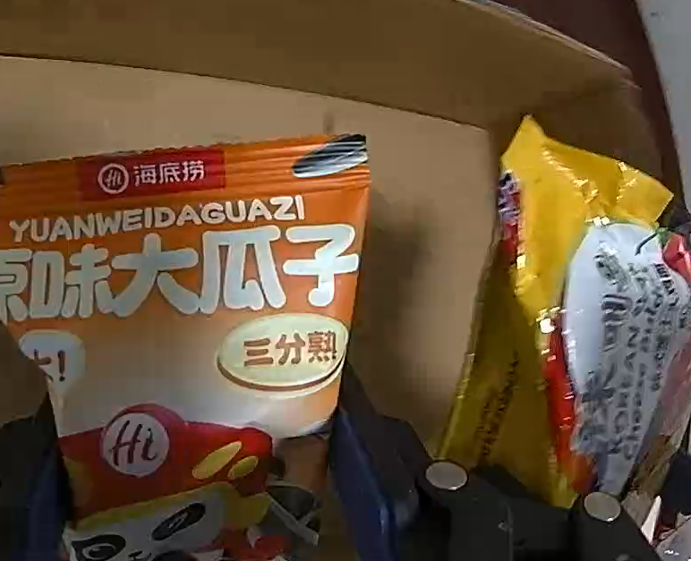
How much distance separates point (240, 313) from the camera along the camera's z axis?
3.25 inches

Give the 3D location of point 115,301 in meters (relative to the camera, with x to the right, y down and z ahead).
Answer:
(-0.034, 0.004, 0.077)

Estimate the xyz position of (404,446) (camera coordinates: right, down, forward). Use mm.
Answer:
(10, 27, 87)

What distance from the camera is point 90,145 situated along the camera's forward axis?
17.9 centimetres

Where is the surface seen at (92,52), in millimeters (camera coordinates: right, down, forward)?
(-90, -84, 174)

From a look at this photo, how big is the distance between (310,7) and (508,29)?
74 mm

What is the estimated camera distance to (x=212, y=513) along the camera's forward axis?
90mm

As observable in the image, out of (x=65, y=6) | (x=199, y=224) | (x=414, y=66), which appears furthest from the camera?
(x=414, y=66)

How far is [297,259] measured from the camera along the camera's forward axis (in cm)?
8.4

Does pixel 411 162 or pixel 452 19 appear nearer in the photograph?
pixel 452 19

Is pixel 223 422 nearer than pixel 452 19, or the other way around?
pixel 223 422

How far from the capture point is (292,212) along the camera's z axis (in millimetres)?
82

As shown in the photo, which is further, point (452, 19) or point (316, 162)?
point (452, 19)

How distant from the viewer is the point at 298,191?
81mm

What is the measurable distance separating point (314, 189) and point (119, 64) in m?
0.147

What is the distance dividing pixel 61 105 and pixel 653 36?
190.7 centimetres

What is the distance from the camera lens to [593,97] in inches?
9.27

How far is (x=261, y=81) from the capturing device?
21.1cm

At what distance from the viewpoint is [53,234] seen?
73mm

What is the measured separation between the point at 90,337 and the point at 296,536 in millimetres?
55

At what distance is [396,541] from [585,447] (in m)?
0.053

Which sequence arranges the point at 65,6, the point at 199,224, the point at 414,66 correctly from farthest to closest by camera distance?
the point at 414,66 → the point at 65,6 → the point at 199,224
